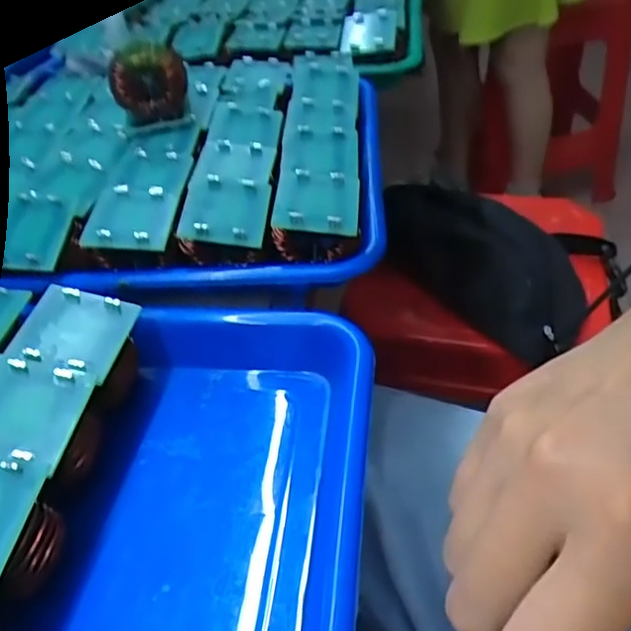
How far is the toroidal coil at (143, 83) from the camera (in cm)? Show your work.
Edge pixels: (145, 41), (145, 125)
Physical size ≈ 5.5 cm
Apparent size = 125 - 41 = 84 px
Focal length ≈ 600 px
Depth = focal length · physical size / apparent size = 600 · 5.5 / 84 = 39.3 cm
